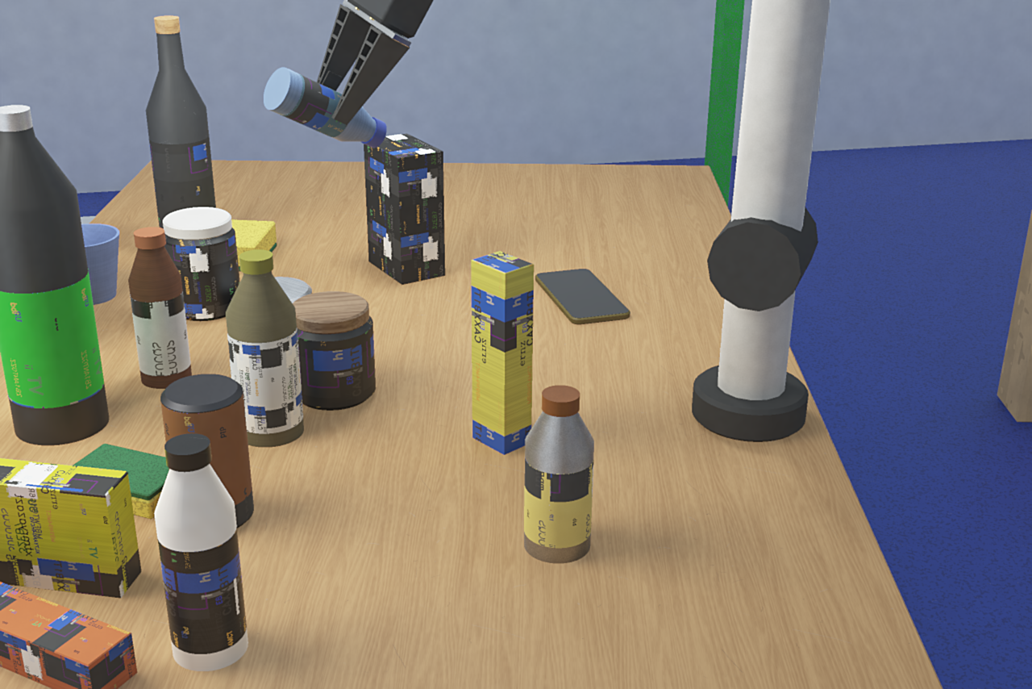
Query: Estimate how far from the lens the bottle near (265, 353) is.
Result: approximately 1.14 m
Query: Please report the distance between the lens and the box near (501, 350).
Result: approximately 1.13 m
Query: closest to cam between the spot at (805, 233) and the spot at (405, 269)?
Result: the spot at (805, 233)
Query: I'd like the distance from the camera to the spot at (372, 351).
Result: approximately 1.26 m
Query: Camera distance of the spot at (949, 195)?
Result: approximately 4.71 m
